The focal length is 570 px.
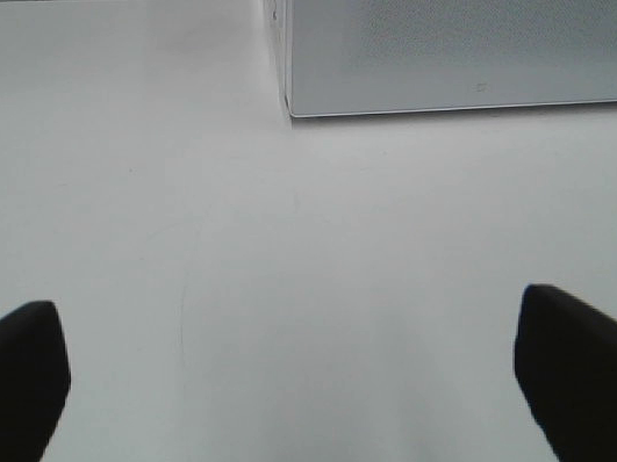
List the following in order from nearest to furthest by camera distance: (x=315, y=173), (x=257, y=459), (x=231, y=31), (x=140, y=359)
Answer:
(x=257, y=459)
(x=140, y=359)
(x=315, y=173)
(x=231, y=31)

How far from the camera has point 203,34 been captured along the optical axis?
645mm

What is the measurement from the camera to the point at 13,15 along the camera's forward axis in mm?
659

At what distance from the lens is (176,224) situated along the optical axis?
469mm

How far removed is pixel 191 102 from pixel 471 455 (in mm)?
401

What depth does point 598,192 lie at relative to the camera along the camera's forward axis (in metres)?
0.506

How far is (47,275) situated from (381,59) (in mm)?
327

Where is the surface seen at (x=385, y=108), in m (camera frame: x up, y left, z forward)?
(0.117, -0.073, 0.545)

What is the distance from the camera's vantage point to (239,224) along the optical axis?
0.471m

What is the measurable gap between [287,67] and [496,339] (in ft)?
0.928

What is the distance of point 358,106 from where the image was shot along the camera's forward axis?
0.538m

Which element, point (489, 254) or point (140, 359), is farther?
point (489, 254)

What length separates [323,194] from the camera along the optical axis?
1.626ft

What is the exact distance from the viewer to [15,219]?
46.7 centimetres

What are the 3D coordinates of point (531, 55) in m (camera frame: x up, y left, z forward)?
(0.157, -0.199, 0.518)

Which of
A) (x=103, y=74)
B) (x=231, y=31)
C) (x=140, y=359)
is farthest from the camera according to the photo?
(x=231, y=31)

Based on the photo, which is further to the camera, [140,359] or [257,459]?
[140,359]

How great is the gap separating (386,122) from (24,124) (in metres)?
0.346

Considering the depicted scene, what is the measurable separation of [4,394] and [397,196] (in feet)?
1.388

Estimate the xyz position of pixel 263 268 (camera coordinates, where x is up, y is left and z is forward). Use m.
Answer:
(-0.029, 0.035, 0.444)

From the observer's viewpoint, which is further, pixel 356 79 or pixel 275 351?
pixel 356 79

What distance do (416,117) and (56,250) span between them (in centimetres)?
34.8

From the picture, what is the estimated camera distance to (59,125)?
1.773ft
